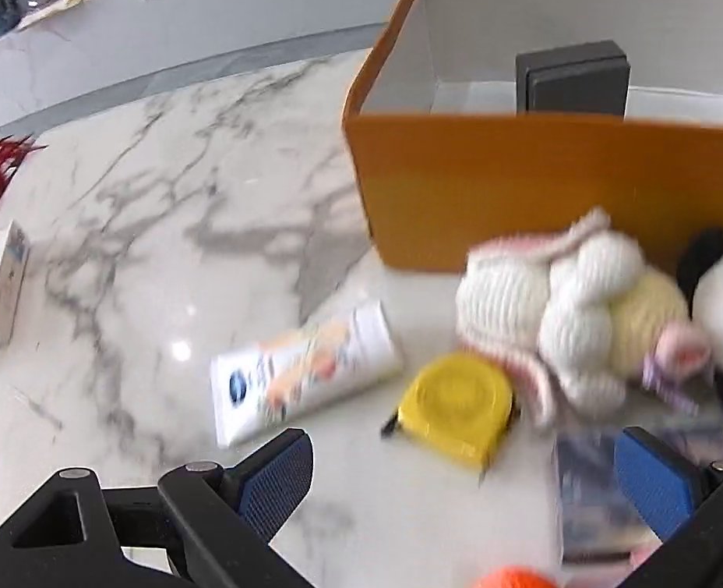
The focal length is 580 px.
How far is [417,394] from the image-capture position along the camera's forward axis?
27.5 cm

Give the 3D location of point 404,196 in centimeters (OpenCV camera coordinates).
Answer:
(2.1, -4.9, 29.2)

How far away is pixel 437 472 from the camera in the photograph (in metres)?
0.27

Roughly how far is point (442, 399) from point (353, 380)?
0.05 meters

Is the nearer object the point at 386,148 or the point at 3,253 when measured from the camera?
the point at 386,148

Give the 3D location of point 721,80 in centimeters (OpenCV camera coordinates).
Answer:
(27.7, -17.2, 37.1)

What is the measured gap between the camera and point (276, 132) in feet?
1.57

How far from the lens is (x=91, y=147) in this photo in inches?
22.02

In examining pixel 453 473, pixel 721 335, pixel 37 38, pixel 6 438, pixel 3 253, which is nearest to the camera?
pixel 721 335

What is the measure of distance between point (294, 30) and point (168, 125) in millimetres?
1088

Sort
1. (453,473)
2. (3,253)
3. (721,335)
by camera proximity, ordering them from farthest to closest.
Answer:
(3,253) → (453,473) → (721,335)

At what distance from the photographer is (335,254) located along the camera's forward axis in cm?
37.3

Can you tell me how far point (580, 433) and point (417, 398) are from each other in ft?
0.26

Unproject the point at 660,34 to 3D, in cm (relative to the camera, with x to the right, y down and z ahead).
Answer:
(21.6, -19.8, 36.1)

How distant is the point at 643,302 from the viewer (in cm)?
22.4

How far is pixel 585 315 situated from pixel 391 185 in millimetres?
118

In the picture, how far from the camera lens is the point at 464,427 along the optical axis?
0.26 m

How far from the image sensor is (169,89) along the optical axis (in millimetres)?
1506

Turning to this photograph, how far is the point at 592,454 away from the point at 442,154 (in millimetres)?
151

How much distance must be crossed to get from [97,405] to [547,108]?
13.66 inches

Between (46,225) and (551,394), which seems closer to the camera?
(551,394)

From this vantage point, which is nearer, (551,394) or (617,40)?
(551,394)

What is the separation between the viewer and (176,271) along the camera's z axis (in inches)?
15.84
